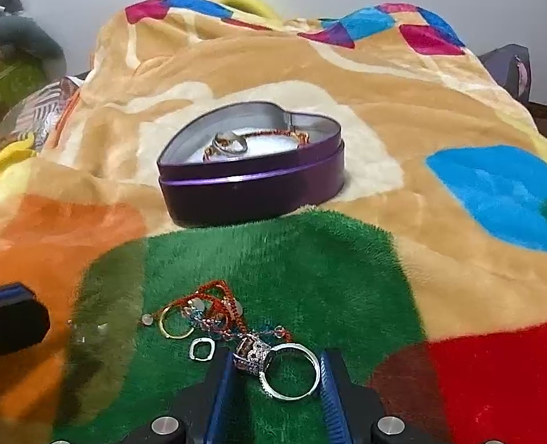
**Question:** Depth of the surface at (145,218) from the viewer? Round it. Answer in a sentence.
**Answer:** Measured from the camera, the surface at (145,218) is 20 cm away.

**Question:** Determine whether the patchwork fleece blanket near (540,364) or the surface at (358,179) is closer to the camera. Answer in a sentence.
**Answer:** Measured from the camera, the closer of the patchwork fleece blanket near (540,364) and the surface at (358,179) is the patchwork fleece blanket near (540,364).

**Question:** Between the surface at (172,260) and the surface at (287,369), which is further from where the shot was taken? Answer in a sentence.
**Answer:** Of the two, the surface at (287,369) and the surface at (172,260), the farther is the surface at (172,260).

**Question:** depth from camera for the surface at (204,415)
Round it. Answer in a sentence.
**Answer:** The scene depth at the surface at (204,415) is 7 cm.

**Question:** How far into the scene is the surface at (347,193), counting from the camera? Round it. Answer in a sentence.
**Answer:** The surface at (347,193) sits 19 cm from the camera.

